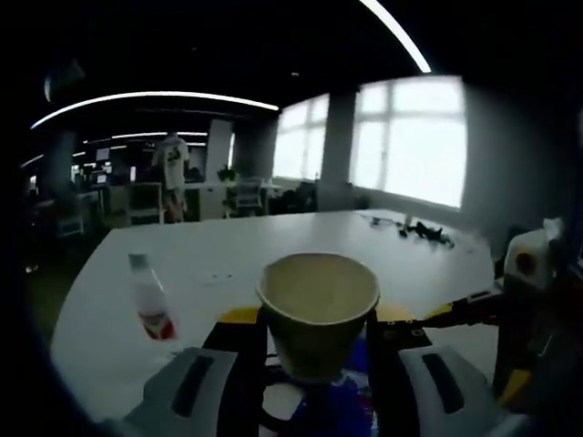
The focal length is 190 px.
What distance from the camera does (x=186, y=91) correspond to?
7.912 feet

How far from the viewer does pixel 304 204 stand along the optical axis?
9.278 ft

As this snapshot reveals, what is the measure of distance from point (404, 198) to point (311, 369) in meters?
2.544

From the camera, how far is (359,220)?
125.2 centimetres

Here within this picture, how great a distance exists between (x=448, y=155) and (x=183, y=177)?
10.979 feet

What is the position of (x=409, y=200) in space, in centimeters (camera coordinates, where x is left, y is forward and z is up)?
(-126.0, 223.6, 30.4)

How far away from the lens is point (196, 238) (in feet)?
2.117

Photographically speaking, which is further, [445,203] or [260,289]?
[445,203]

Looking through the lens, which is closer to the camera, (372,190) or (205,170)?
(372,190)

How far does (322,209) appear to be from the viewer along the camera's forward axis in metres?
1.523

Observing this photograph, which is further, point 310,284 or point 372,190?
point 372,190

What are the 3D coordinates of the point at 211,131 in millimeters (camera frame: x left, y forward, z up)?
(2815, 4494, 2635)

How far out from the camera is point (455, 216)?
177.6 cm

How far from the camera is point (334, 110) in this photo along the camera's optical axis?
2.919 m

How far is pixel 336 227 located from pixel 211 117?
17.675 ft

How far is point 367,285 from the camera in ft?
0.361

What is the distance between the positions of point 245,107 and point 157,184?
3923 millimetres

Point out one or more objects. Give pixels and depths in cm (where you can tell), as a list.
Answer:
- person (170, 168): 186.3 cm
- plastic bottle (152, 305)
- paper cup (319, 309): 12.6 cm
- white table (273, 250): 64.4 cm
